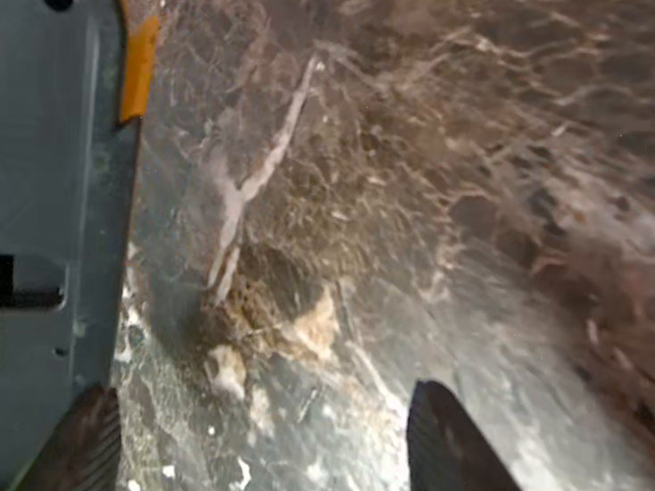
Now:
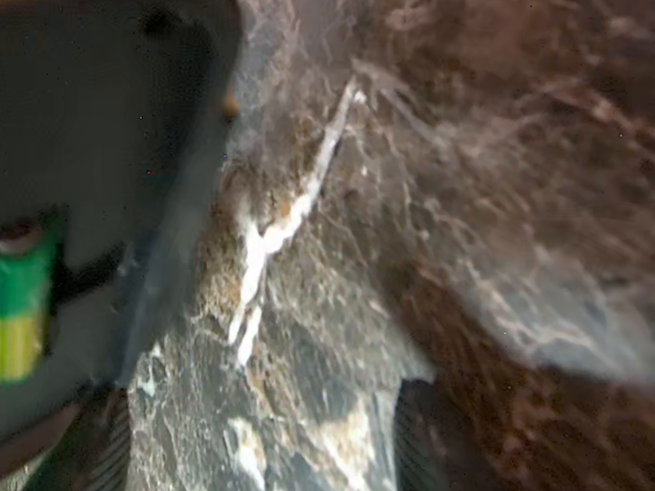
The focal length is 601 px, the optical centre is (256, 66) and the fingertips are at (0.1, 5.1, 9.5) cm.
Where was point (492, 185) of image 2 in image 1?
[417, 107]
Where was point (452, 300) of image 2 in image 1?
[393, 192]
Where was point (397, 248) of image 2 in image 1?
[352, 167]
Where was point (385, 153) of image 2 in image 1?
[340, 102]
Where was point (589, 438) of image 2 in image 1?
[485, 254]
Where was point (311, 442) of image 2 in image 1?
[286, 338]
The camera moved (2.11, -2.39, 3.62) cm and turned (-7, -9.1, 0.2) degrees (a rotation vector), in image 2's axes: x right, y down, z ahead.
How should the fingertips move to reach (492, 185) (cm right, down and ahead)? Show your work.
In image 1: (417, 107)
Lens distortion: small
Without the rotation = (417, 107) rotated by (7, 9.1, -0.2) degrees = (525, 33)
Parallax in y = 33 − 185 = -152 px
Pixels from centre = 33 − 66 = -33 px
Depth = (focal length × move down − pixels from centre × move ahead) ÷ parallax = (601 × (-2.39) − (-33) × 3.62) ÷ (-152) = (-1436.39 − (-119.46)) ÷ (-152) = -1316.93 ÷ (-152) = 8.7 cm
Right of the camera = (x − centre x) × depth ÷ focal length = (492 − 256) × 8.7 ÷ 601 = 3.4 cm
Down from the camera = (y − centre y) × depth ÷ focal length = (185 − 66) × 8.7 ÷ 601 = 1.7 cm
From the fingertips = (right, down, depth) − fingertips = (3.4, 1.7, 8.7) − (0.1, 5.1, 9.5) = (3.3, -3.4, -0.8) cm
Would closing now pinch that exact spot? no
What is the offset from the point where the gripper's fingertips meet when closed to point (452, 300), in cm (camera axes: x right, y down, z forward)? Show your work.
In image 1: (393, 192)
Lens distortion: small
Without the rotation = (393, 192) rotated by (7, 9.1, -0.2) degrees = (495, 120)
Parallax in y = 120 − 300 = -180 px
Pixels from centre = 120 − 66 = 54 px
Depth = (focal length × move down − pixels from centre × move ahead) ÷ parallax = (601 × (-2.39) − 54 × 3.62) ÷ (-180) = (-1436.39 − 195.48) ÷ (-180) = -1631.87 ÷ (-180) = 9.1 cm
Right of the camera ≈ 3.0 cm
Down from the camera ≈ 3.3 cm
From the fingertips = (right, down, depth) − fingertips = (3.0, 3.3, 9.1) − (0.1, 5.1, 9.5) = (2.9, -1.8, -0.4) cm
Would closing now pinch that exact spot? maybe
